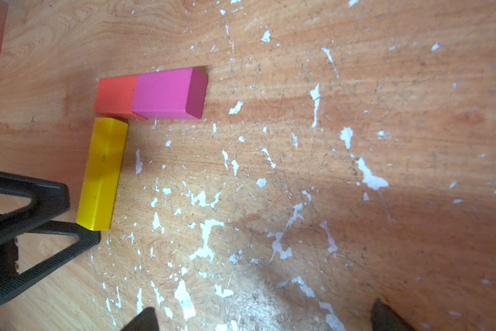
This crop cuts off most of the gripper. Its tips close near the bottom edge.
[request] Is 3 inches more than the distance from the fingertips to the orange block at 116,89? True or false?
[reply] False
[request] How far must I translate sideways so my jaws align with the long yellow block at 105,150, in inches? Number only. Use signs: + is right.
[reply] -6
[request] how far till the fingertips are even with the long yellow block at 105,150
(in inches) Number only.
[reply] 5
[request] In gripper-forward terms, how far away is the magenta block at 170,92 from the tips, in inches? Number only.
[reply] 4
[request] Please report the left/right offset of the magenta block at 170,92 from the gripper. (in inches) Number only. Use signs: + is right.
[reply] -3
